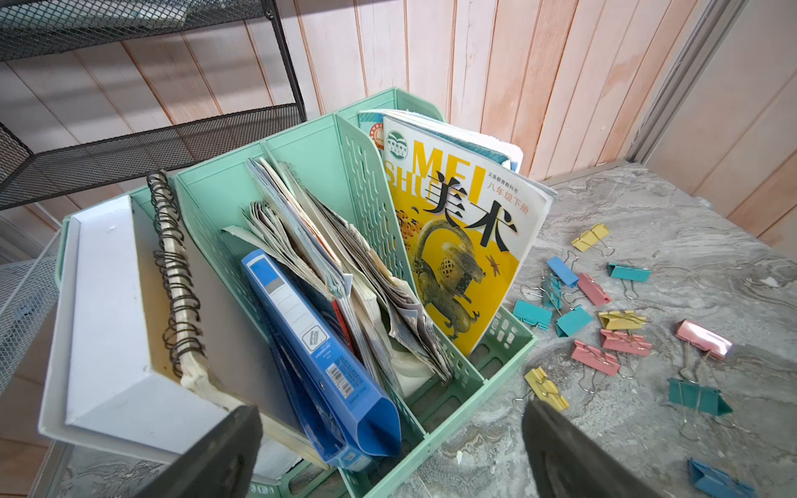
Q1. In photo terms, if a rope tied to the pink binder clip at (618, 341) is pulled leftwards, does the pink binder clip move away from the centre or toward the centre?
A1. toward the centre

Q2. Which vertical rule-of-thirds line is the pink binder clip nearer to: right or left?
A2. right

